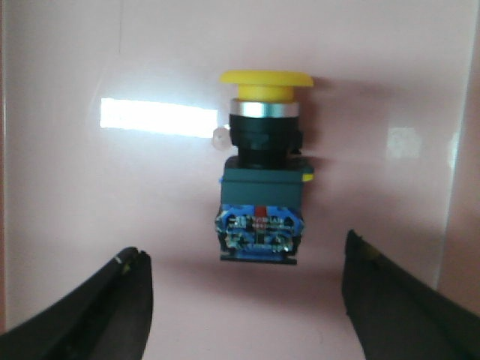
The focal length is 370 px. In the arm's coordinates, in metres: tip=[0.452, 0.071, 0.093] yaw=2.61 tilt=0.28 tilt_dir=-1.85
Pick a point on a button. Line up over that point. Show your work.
Button: pixel (261, 180)
Spot straight below the gripper: (252, 241)
Gap right in the picture ~ 0.005 m
Gap up in the picture ~ 0.026 m
Picture right, in the arm's axes = (cos(yaw), sin(yaw)) = (cos(2.61), sin(2.61)) = (-0.862, 0.507)
Picture up, in the arm's axes = (-sin(yaw), cos(yaw)) = (-0.507, -0.862)
Move = gap right * picture right + gap up * picture up = 0.005 * (-0.862, 0.507) + 0.026 * (-0.507, -0.862) = (-0.017, -0.020) m
Goal = tip + move = (0.452, 0.071) + (-0.017, -0.020) = (0.435, 0.051) m
Distance to move = sqrt((-0.017)**2 + (-0.020)**2) = 0.026 m
Lined up to begin with (within 0.02 m)? 0.026 >= 0.02, so no
